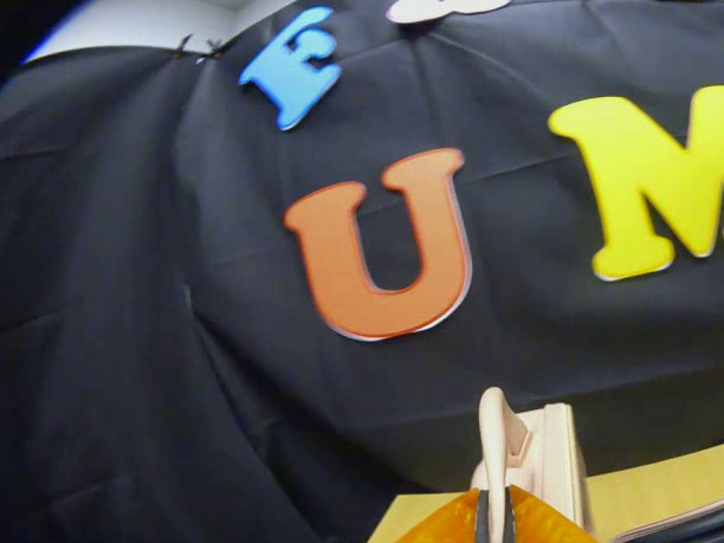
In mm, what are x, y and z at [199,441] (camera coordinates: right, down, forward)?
(-358, 345, 642)

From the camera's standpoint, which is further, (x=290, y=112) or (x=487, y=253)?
(x=290, y=112)

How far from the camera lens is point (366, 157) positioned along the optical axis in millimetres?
610

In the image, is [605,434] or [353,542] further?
[353,542]

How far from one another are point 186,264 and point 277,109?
0.385 metres

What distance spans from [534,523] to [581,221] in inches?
18.34

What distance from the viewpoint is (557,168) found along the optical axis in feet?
1.499

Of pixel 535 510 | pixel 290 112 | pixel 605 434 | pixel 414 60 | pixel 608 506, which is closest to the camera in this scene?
pixel 535 510

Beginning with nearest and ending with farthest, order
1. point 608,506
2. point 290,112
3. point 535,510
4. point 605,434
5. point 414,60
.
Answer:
point 535,510
point 608,506
point 605,434
point 414,60
point 290,112

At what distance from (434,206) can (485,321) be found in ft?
0.677

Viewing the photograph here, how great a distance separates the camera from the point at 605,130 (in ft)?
1.358

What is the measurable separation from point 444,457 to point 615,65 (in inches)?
30.56

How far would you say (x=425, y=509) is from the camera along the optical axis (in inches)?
19.47

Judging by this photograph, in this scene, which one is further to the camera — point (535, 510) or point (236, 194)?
point (236, 194)

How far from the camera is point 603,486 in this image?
0.379 metres

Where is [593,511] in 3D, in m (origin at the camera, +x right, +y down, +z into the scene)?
(0.283, 0.366, 0.337)

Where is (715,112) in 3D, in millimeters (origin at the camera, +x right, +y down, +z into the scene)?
(459, -306, 327)

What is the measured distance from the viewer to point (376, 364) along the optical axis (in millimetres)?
593

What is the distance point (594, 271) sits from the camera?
43.5 cm

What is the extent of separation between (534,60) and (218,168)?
0.621 m

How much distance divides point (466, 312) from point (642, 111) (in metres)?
0.431

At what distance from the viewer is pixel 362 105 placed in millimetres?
619

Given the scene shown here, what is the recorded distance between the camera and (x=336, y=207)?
629mm
